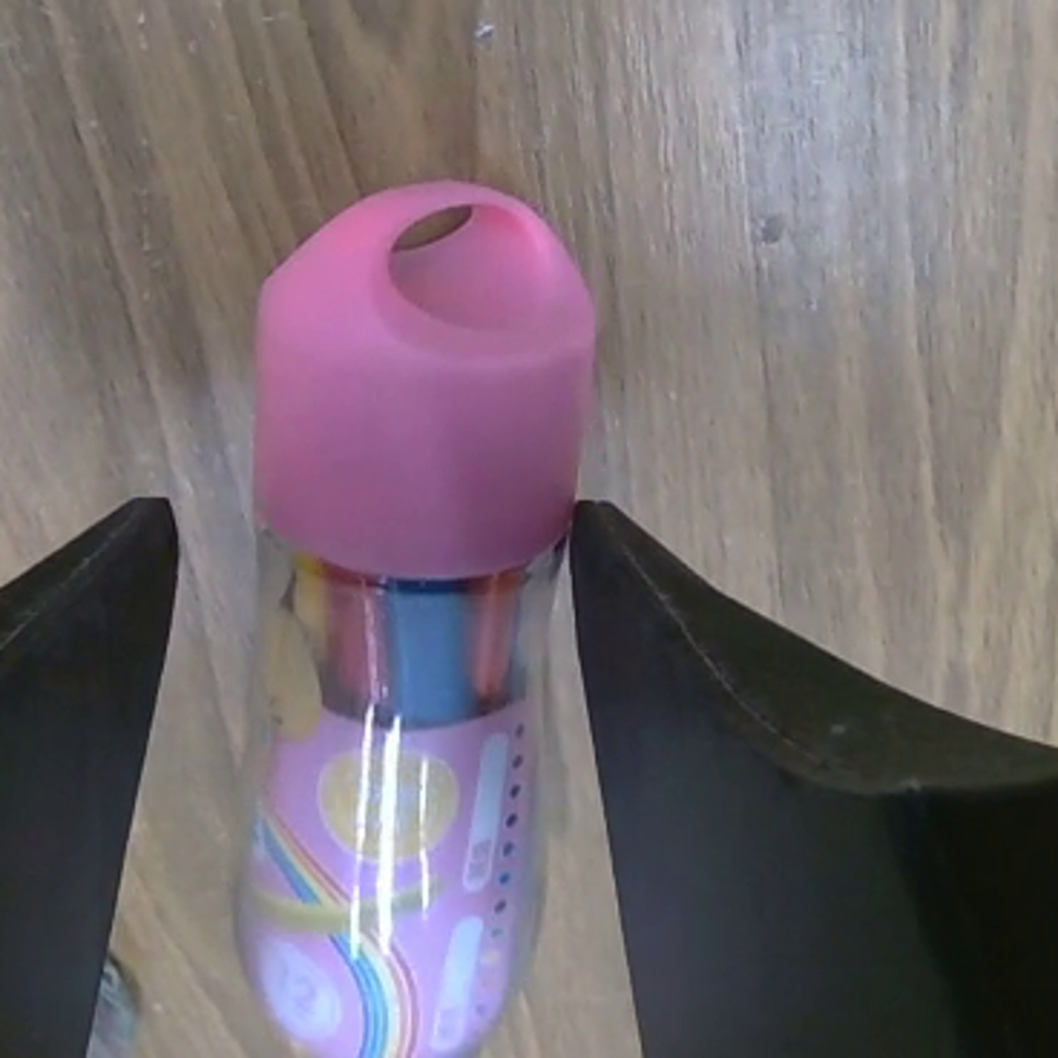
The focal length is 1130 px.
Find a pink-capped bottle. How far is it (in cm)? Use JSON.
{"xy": [421, 369], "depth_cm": 12.9}
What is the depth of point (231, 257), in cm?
16.0
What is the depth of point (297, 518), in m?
0.14
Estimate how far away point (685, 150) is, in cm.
15.3
